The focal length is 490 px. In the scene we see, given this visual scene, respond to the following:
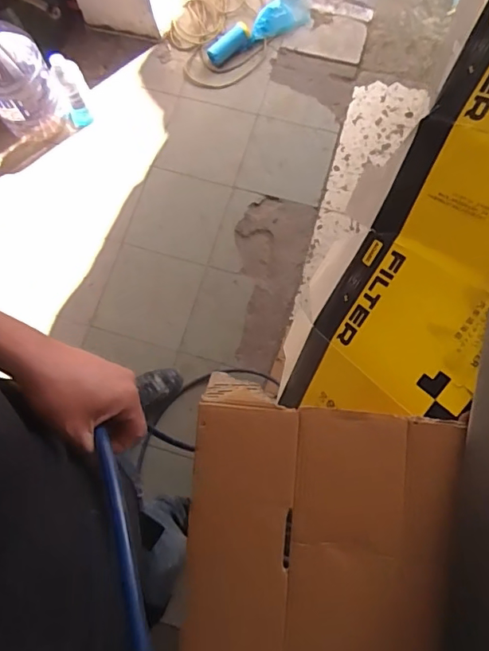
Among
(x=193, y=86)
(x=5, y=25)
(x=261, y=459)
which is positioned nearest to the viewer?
(x=261, y=459)

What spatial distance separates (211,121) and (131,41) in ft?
1.50

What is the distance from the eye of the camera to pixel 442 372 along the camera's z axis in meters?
0.53

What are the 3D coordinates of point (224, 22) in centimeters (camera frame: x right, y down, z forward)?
(-7.4, -115.6, 185.6)

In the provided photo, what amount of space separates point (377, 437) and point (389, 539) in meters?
0.10

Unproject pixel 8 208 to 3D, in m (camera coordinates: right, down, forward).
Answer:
(-0.835, -0.413, 1.746)

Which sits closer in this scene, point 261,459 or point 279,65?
point 261,459

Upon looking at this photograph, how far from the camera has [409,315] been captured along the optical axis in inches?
22.65

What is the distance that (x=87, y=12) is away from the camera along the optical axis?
1.78 metres

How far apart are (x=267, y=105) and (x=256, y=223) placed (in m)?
0.45

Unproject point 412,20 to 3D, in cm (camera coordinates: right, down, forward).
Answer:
(62.0, -112.4, 178.4)

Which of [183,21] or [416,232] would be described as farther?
[183,21]

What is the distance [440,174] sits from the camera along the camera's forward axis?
56.3 cm

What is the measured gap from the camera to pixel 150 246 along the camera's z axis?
5.484 feet

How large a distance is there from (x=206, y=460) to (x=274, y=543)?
4.48 inches

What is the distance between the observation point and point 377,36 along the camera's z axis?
1.80 m

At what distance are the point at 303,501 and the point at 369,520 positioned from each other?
69 millimetres

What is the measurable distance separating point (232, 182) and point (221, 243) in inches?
9.04

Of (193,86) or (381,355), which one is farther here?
(193,86)

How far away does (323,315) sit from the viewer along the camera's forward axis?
67.1 cm

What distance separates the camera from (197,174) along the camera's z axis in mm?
1718

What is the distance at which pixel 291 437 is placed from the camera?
538 millimetres

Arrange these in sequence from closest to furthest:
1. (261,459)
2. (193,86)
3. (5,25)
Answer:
(261,459) < (5,25) < (193,86)
